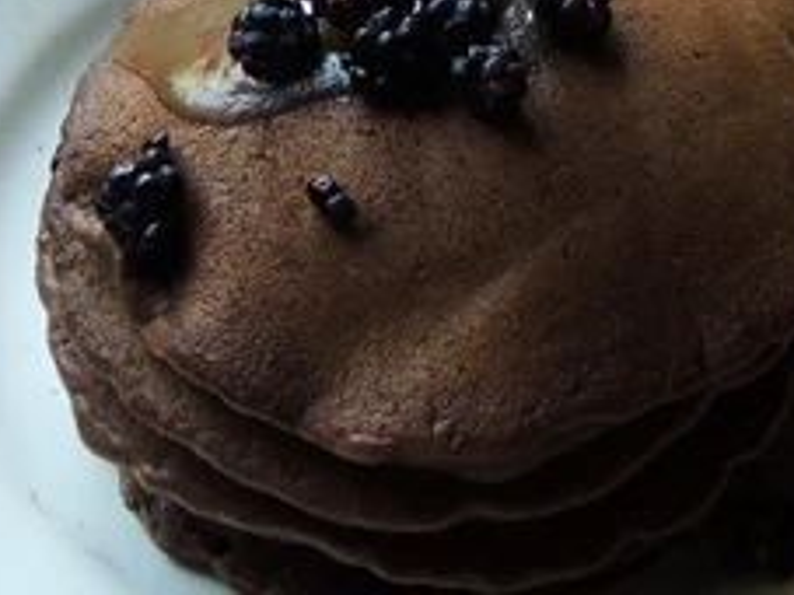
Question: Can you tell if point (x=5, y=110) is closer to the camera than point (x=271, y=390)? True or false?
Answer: false

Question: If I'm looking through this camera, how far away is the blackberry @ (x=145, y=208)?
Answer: I'd estimate 0.435 m.

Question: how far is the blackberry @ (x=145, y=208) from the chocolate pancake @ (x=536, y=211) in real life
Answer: Straight line: 0.051 m.

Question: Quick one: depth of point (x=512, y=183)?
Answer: I'd estimate 0.433 m.

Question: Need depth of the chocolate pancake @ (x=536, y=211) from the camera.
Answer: About 0.431 m.

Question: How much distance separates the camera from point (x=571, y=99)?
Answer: About 0.438 m from the camera.

